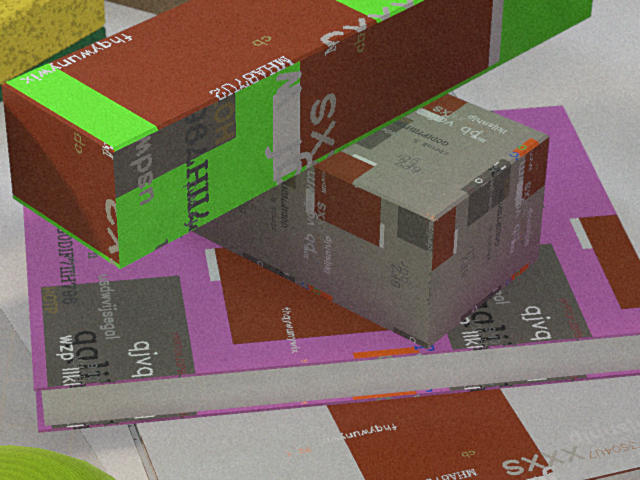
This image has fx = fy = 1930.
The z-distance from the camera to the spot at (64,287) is 0.56 m.
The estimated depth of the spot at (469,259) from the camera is 0.54 m.
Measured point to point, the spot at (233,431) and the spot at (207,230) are 0.07 m apart.
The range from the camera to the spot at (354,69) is 0.53 m.
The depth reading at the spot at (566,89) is 0.71 m.
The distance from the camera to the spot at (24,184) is 0.51 m.
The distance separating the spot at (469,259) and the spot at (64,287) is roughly 0.12 m.
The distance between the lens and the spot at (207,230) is 0.58 m.
